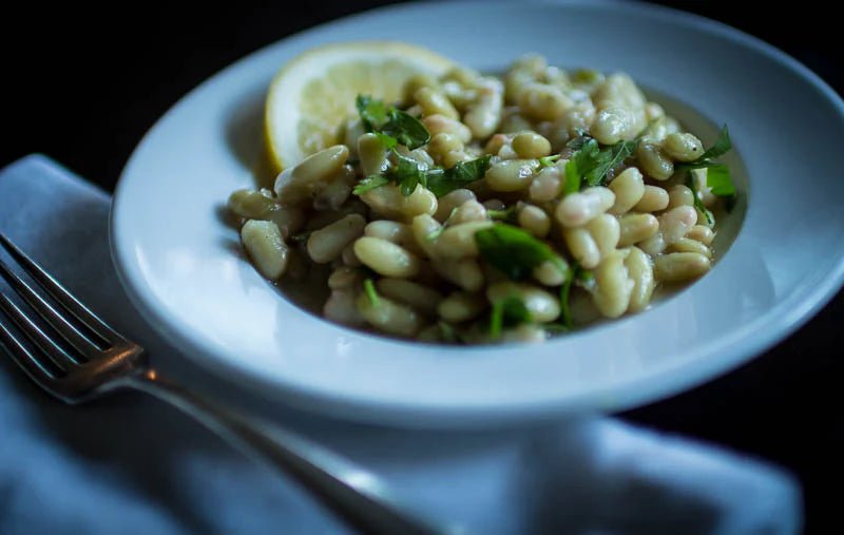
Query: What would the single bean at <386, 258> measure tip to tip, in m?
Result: approx. 0.016 m
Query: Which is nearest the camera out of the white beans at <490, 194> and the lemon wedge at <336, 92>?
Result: the white beans
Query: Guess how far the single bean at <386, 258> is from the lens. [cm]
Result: approx. 30.4 cm
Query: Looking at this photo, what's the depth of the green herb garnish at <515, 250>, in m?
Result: approx. 0.295 m
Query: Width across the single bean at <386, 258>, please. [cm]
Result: approx. 0.8 cm
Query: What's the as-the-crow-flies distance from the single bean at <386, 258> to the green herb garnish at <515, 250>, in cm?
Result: approx. 3.1 cm
